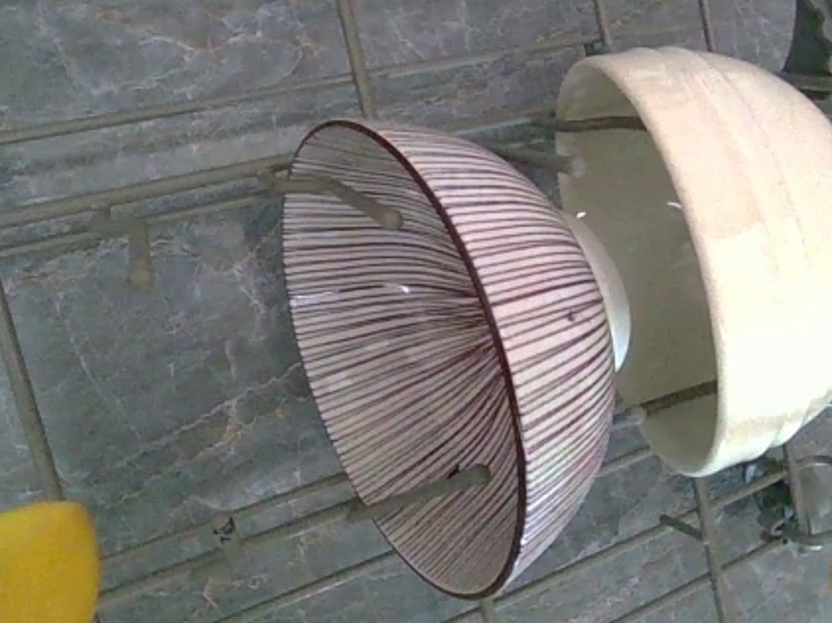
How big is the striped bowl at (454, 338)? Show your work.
True size ≈ 9.2 cm
Edge pixels: (388, 126), (526, 564)
Size in pixels = √((526 - 388)² + (564 - 126)²) = 459 px
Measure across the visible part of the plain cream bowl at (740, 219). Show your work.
True size ≈ 9.4 cm
Edge pixels: (679, 50), (792, 434)
Size in pixels = √((792 - 679)² + (434 - 50)²) = 400 px
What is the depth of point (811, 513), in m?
0.301
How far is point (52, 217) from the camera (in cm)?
21.6
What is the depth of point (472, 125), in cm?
27.2
